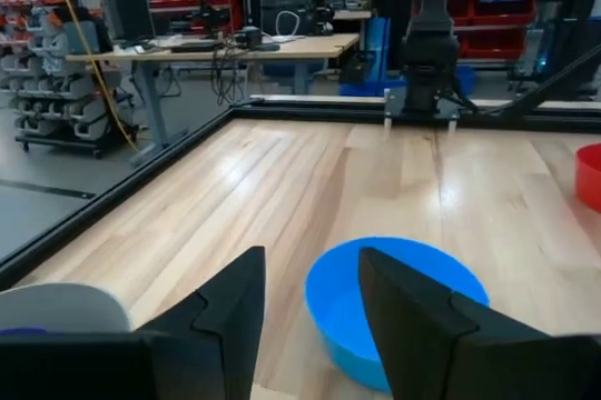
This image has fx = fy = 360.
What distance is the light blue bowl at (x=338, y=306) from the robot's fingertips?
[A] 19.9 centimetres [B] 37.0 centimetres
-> A
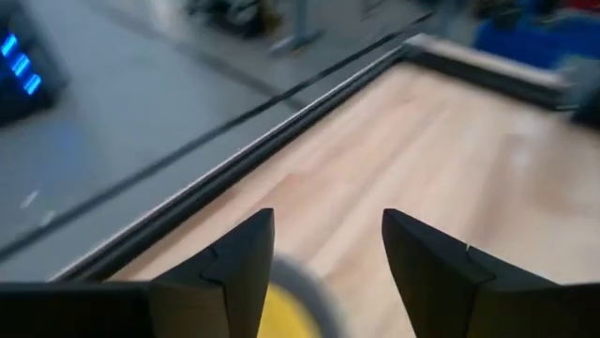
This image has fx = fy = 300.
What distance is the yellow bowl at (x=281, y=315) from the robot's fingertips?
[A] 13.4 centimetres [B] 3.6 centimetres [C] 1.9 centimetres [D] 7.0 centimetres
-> A
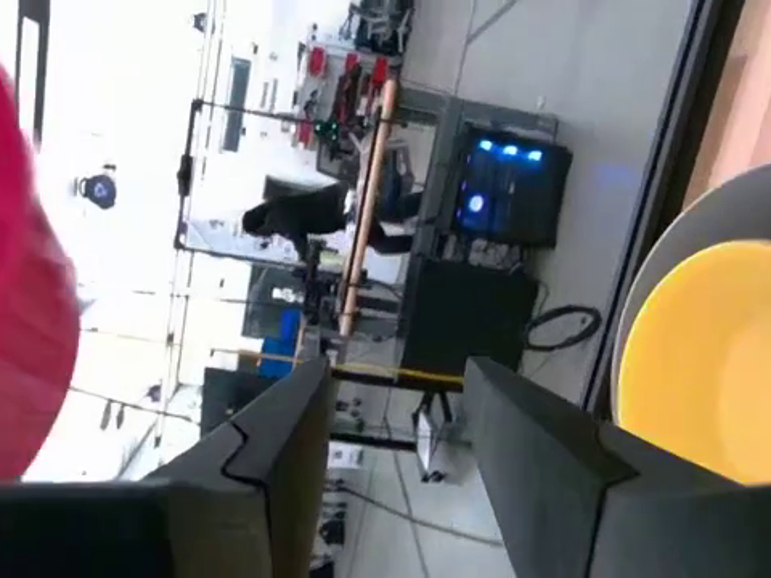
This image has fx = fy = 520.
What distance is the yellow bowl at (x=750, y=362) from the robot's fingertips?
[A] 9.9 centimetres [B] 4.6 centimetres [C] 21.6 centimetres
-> C
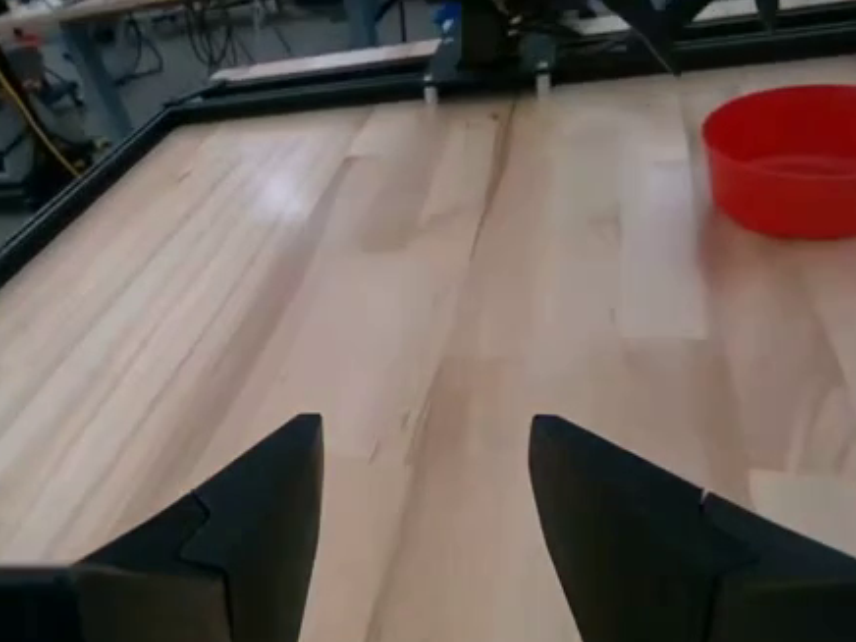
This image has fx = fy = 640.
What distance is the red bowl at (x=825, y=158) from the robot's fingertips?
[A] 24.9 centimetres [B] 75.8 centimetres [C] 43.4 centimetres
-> C
